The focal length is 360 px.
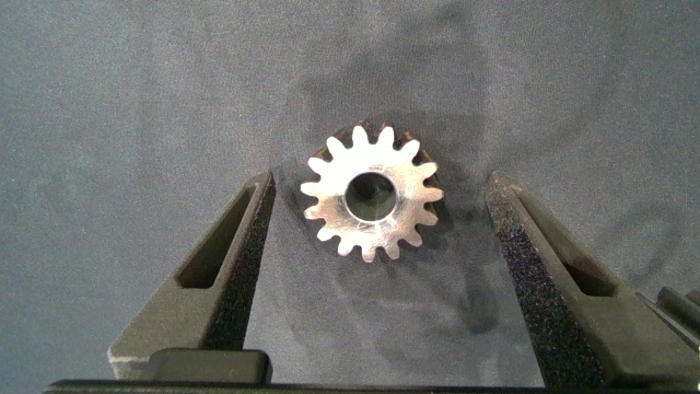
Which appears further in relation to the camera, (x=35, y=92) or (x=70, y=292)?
(x=70, y=292)

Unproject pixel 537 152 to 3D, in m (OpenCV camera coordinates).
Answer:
(0.061, -0.014, 0.115)

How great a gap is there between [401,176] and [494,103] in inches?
1.52

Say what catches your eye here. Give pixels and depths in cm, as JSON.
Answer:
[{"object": "smaller gear", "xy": [372, 205], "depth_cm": 11.6}]

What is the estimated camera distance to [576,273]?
0.277 feet

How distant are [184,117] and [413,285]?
10.3 cm

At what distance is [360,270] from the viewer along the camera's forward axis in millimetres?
135

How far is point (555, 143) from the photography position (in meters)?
0.114

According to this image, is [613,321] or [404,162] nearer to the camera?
[613,321]

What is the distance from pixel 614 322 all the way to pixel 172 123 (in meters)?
0.138

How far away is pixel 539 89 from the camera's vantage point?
11.0cm

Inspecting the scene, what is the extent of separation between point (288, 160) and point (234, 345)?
0.210 ft

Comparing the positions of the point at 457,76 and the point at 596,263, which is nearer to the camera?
the point at 596,263

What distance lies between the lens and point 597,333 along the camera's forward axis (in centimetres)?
6.8

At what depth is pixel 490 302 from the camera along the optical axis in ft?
0.436

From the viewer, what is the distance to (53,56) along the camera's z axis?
12.3 cm

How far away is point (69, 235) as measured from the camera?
0.472 feet

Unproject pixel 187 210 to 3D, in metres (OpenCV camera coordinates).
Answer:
(-0.062, 0.005, 0.135)
